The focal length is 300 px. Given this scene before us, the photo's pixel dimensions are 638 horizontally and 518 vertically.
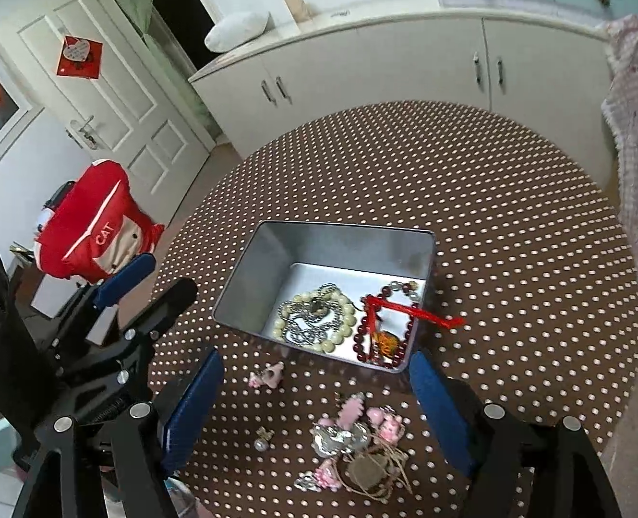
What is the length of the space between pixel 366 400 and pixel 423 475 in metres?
0.07

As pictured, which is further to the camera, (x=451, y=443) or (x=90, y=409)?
(x=90, y=409)

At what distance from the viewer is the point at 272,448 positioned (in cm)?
19.7

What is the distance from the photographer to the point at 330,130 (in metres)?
0.42

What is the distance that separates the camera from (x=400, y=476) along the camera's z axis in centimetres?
15.6

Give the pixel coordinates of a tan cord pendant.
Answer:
(366,471)

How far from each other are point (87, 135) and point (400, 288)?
186.0 cm

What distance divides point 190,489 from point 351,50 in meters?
1.05

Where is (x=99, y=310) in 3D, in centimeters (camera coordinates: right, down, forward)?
(-16.6, 3.7, 17.8)

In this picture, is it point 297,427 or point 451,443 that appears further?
point 297,427

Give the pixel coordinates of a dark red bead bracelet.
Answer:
(382, 327)

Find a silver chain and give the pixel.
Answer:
(315, 318)

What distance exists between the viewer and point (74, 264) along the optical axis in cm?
73.7

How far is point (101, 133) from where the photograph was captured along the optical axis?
51.44 inches

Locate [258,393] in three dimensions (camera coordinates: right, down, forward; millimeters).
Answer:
(-51, 113, 229)

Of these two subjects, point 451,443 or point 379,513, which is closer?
point 451,443

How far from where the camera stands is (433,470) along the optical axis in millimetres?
151

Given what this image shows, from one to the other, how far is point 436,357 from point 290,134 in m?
0.40

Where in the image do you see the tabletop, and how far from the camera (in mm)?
[485,193], 258 mm

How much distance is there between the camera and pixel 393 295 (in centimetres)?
23.5

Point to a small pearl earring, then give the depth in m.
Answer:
[262,440], 0.199 m

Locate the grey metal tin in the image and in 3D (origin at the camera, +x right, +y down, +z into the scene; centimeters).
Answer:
[264, 260], at (-4.6, 0.1, 25.2)

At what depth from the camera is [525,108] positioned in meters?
0.66
